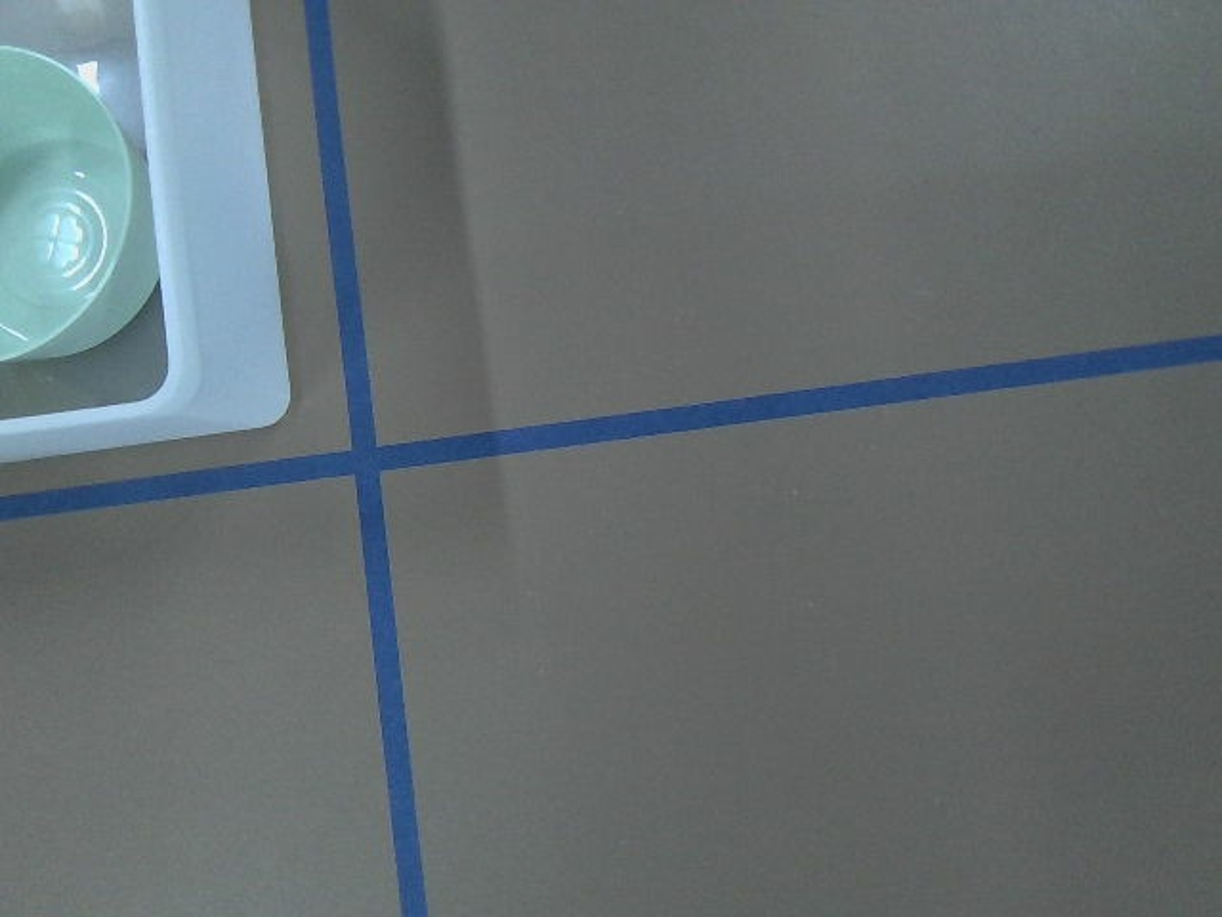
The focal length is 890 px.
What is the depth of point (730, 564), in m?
0.350
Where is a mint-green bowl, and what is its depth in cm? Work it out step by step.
Pixel: (79, 249)
Edges: (79, 79), (79, 350)
Span in pixels = 350 - 79 = 271 px
Physical span ≈ 10.3 cm
Distance = focal length · physical span / span in pixels = 890 · 10.3 / 271 = 33.8 cm
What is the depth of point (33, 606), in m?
0.359
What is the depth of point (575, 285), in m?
0.360
